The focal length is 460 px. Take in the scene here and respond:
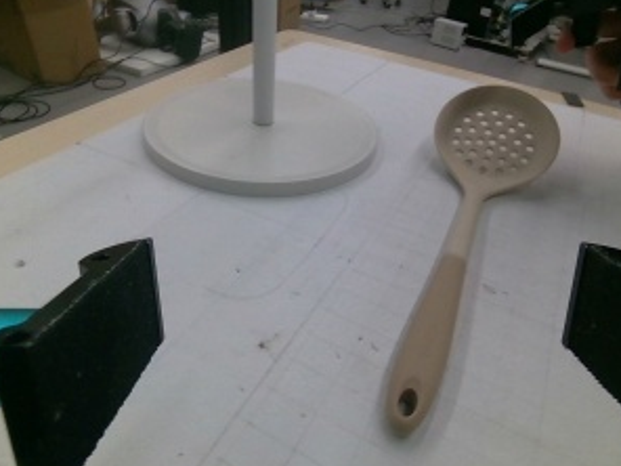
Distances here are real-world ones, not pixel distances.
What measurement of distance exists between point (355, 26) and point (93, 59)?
1797 millimetres

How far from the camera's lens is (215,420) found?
203 mm

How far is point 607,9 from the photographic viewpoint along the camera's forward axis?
326mm

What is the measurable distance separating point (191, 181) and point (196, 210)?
0.035m

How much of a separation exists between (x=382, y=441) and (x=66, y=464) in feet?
0.540

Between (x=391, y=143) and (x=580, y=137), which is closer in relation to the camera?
(x=391, y=143)

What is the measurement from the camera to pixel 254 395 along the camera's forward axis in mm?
214

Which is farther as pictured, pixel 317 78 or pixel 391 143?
pixel 317 78

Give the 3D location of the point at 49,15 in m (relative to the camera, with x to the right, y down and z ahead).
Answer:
(-1.031, -0.858, 1.807)

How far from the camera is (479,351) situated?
0.808ft

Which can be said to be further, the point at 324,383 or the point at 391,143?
the point at 391,143

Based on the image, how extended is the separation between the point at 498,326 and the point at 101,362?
0.239m

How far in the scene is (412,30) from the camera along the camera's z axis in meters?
3.253

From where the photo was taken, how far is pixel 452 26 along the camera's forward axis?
2.957 metres

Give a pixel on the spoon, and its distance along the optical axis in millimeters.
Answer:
(460,246), 302 millimeters

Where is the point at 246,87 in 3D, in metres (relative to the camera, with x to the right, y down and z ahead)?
(-0.067, -0.154, 0.482)

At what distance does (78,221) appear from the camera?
305 millimetres

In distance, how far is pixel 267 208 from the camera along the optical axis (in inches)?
13.12
